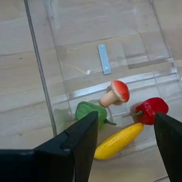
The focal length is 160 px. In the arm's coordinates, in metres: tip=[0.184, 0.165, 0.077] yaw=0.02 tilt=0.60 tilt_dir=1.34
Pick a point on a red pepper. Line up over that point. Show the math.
Red pepper: pixel (151, 110)
Spot straight below the gripper: (105, 125)
Offset right in the image: about 0.049 m
Offset up in the image: about 0.017 m
Image right, in the arm's axes = (cos(yaw), sin(yaw)) = (cos(0.02), sin(0.02)) = (1.000, 0.020)
Image up, in the arm's axes = (-sin(yaw), cos(yaw)) = (-0.020, 1.000)
Move = offset right * image right + offset up * image up = 0.049 * (1.000, 0.020) + 0.017 * (-0.020, 1.000) = (0.049, 0.018) m
Goal = tip + move = (0.184, 0.165) + (0.049, 0.018) = (0.233, 0.183) m
Distance to move = sqrt(0.049^2 + 0.018^2) = 0.052 m
Already lined up (within 0.02 m)? 0.052 >= 0.02, so no
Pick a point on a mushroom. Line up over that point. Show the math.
Mushroom: pixel (115, 93)
Spot straight below the gripper: (105, 125)
Offset right in the image: about 0.009 m
Offset up in the image: about 0.036 m
Image right, in the arm's axes = (cos(yaw), sin(yaw)) = (cos(0.02), sin(0.02)) = (1.000, 0.020)
Image up, in the arm's axes = (-sin(yaw), cos(yaw)) = (-0.020, 1.000)
Move = offset right * image right + offset up * image up = 0.009 * (1.000, 0.020) + 0.036 * (-0.020, 1.000) = (0.008, 0.036) m
Goal = tip + move = (0.184, 0.165) + (0.008, 0.036) = (0.192, 0.201) m
Distance to move = sqrt(0.008^2 + 0.036^2) = 0.037 m
Already lined up (within 0.02 m)? 0.037 >= 0.02, so no
